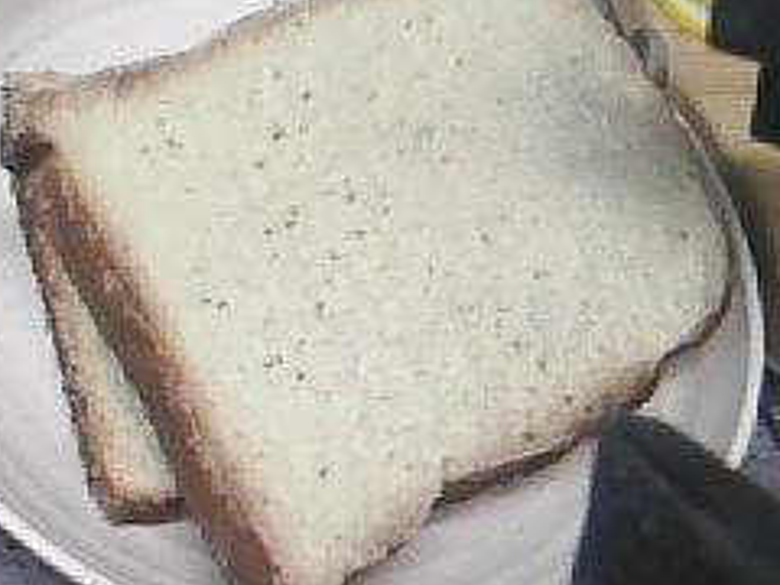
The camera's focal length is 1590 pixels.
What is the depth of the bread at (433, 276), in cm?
34.9
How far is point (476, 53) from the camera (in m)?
0.345
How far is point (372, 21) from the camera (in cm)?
34.0
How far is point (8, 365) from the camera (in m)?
0.332
